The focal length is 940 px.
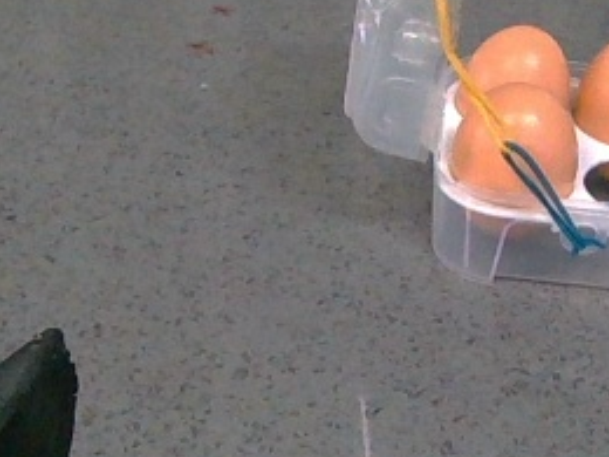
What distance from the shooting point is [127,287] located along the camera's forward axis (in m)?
0.322

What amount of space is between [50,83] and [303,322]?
20.1 cm

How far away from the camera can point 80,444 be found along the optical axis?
0.268 metres

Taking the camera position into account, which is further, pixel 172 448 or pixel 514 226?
pixel 514 226

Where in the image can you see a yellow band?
[446, 26]

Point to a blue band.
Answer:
(560, 223)

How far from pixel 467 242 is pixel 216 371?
0.095 meters

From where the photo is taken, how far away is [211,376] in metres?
0.289

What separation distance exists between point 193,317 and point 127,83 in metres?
0.168

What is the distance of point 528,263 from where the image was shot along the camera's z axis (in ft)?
1.038

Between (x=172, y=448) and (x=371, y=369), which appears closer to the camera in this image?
(x=172, y=448)

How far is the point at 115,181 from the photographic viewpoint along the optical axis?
37.4 centimetres

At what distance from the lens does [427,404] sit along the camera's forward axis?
280mm

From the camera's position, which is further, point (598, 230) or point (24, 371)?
point (598, 230)

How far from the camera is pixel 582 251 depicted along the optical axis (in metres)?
0.299

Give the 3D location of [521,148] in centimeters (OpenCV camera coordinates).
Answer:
(6.9, -2.5, 29.3)

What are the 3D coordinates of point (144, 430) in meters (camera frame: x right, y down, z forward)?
(-0.045, 0.057, 0.273)

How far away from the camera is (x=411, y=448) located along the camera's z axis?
0.266 metres

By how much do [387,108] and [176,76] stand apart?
157 millimetres
